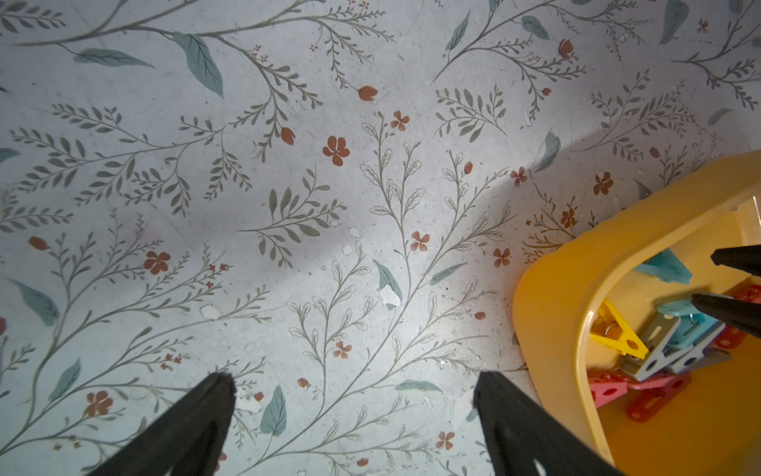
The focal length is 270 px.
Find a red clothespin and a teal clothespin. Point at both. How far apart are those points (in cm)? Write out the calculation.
Red clothespin: pixel (654, 399), depth ~ 19.8 cm
Teal clothespin: pixel (664, 266), depth ~ 18.7 cm
Gap across the image ~ 9.3 cm
Depth gap = 19.8 - 18.7 = 1.1 cm
Straight-line distance = sqrt(gap across the image**2 + depth gap**2) = sqrt(9.3**2 + 1.1**2) = 9.4 cm
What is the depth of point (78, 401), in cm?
16.1
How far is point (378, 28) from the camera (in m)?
0.165
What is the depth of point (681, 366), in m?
0.197
